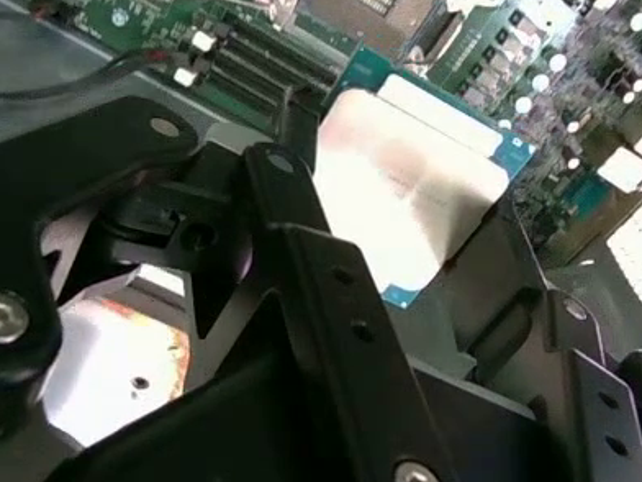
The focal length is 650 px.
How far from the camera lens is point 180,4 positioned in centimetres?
30.3

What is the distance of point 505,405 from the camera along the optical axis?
94 millimetres

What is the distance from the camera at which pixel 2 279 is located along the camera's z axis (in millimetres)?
69

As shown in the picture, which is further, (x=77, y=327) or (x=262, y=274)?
(x=77, y=327)

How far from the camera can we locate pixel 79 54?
0.30 meters

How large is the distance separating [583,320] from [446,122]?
53 millimetres

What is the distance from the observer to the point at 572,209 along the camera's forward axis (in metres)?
0.35

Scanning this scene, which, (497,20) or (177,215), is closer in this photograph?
(177,215)

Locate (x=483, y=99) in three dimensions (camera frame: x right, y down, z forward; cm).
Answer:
(8.2, -7.2, 32.2)

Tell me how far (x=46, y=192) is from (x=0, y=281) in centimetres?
1.8

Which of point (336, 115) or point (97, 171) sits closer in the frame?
point (97, 171)

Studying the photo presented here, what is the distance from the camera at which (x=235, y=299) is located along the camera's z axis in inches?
3.91

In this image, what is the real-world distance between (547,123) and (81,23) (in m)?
0.24

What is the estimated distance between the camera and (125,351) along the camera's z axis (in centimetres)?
41.6

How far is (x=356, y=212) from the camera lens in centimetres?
14.7

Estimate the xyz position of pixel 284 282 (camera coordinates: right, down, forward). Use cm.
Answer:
(-0.5, 0.6, 8.7)

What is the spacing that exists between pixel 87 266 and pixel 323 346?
4.8 centimetres
